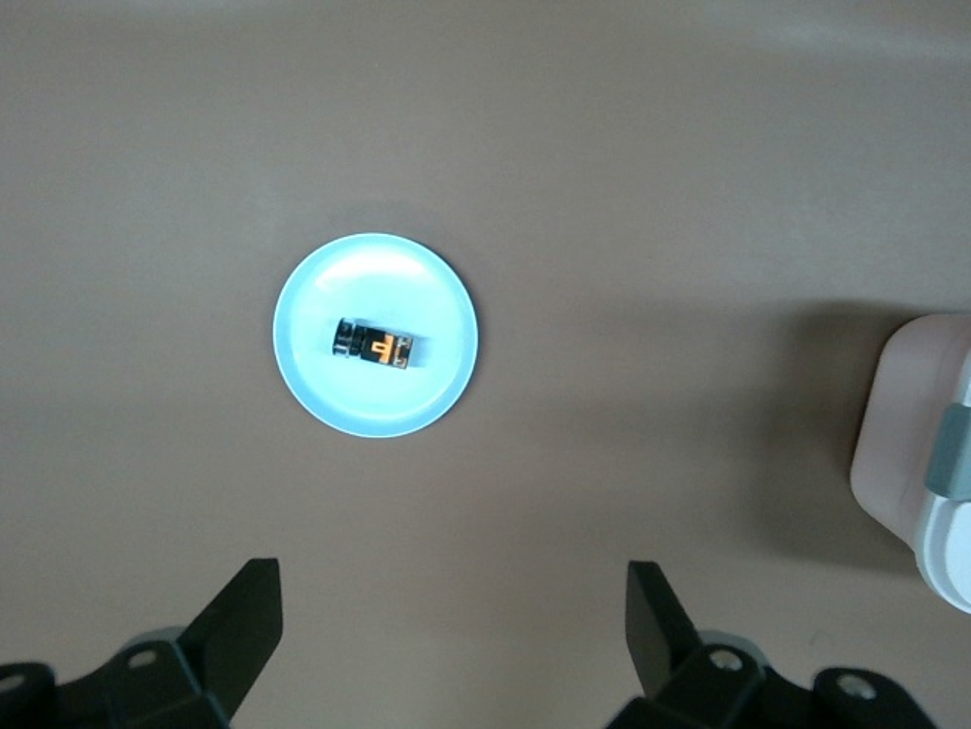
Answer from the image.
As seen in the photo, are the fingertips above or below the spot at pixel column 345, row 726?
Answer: Above.
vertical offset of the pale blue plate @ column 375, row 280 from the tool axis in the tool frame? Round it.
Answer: Up 11 centimetres.
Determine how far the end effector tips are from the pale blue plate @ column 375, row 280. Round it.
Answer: 41 centimetres.
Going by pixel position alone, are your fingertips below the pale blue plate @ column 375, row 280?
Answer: Yes.
